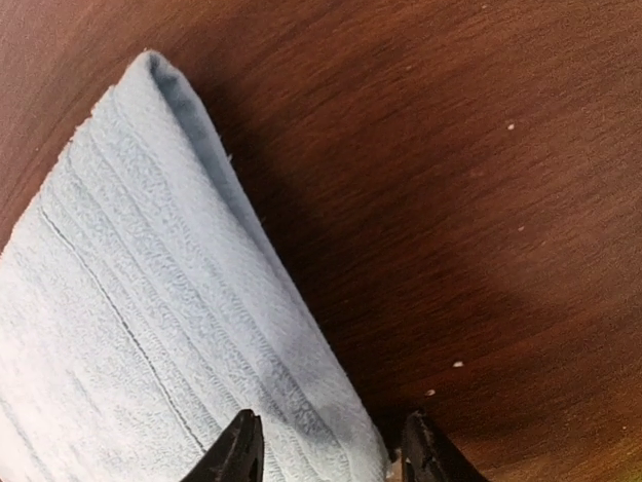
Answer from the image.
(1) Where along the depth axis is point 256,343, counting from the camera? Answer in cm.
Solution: about 9.1 cm
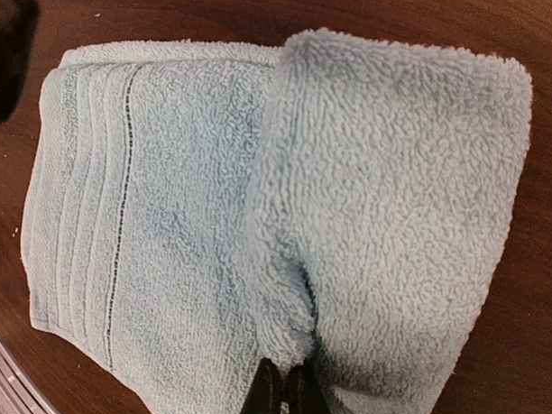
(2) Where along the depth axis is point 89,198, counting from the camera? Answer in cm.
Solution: about 12.3 cm
